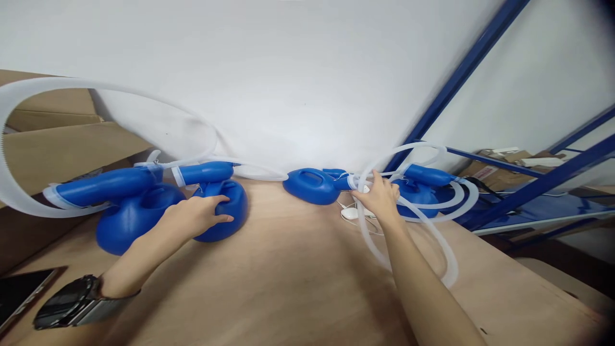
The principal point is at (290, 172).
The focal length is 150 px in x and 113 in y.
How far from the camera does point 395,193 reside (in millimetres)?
360

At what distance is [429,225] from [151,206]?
2.293ft

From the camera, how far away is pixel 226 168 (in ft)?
1.24

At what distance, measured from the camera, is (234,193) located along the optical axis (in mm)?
395

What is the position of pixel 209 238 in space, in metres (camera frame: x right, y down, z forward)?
(-0.182, 0.197, 0.333)

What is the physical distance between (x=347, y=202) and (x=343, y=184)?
0.315 ft

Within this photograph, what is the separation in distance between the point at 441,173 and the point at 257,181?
23.81 inches

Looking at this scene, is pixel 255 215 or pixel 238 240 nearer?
pixel 238 240

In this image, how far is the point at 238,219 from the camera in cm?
37.6

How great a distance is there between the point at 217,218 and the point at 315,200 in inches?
11.94

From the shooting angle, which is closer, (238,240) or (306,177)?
(238,240)

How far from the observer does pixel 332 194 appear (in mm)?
481

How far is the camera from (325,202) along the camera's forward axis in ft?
1.61

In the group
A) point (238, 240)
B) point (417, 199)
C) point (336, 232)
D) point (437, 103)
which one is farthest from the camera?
point (437, 103)

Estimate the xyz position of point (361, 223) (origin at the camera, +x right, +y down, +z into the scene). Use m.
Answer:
(0.172, 0.169, 0.363)

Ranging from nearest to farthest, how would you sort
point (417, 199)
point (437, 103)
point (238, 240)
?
1. point (238, 240)
2. point (417, 199)
3. point (437, 103)

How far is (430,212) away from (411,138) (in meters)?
0.40

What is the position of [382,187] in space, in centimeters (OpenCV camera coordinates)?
(21.7, 5.0, 35.2)

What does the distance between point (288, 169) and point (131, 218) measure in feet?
1.70

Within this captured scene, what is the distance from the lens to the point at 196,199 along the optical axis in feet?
0.88

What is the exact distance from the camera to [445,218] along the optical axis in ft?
1.41

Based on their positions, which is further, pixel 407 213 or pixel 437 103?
pixel 437 103

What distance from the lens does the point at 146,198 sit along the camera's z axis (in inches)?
12.37
